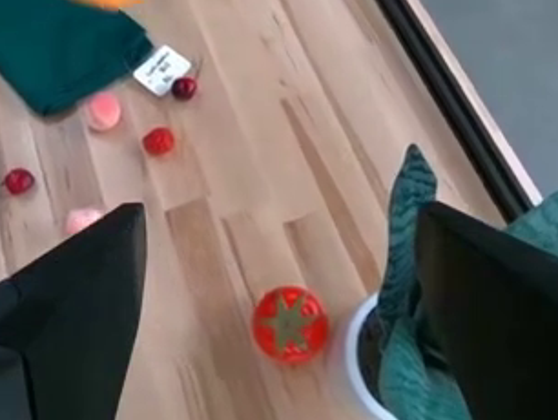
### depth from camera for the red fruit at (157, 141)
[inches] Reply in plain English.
The red fruit at (157, 141) is at a depth of 20.3 inches.

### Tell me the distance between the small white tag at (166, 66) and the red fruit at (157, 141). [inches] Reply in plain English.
distance from the small white tag at (166, 66) to the red fruit at (157, 141) is roughly 3.3 inches

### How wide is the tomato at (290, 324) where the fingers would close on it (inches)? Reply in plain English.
The physical width of the tomato at (290, 324) comes out to 2.2 inches.

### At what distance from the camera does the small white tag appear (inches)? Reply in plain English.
From the lens, the small white tag is about 22.1 inches away.

